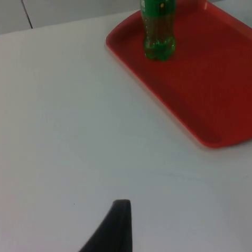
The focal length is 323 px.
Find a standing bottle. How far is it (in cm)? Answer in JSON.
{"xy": [158, 32], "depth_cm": 56.8}
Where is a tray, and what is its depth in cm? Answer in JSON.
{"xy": [232, 95], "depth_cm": 54.8}
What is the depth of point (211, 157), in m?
0.473
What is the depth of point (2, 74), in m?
0.621
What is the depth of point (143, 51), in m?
0.638
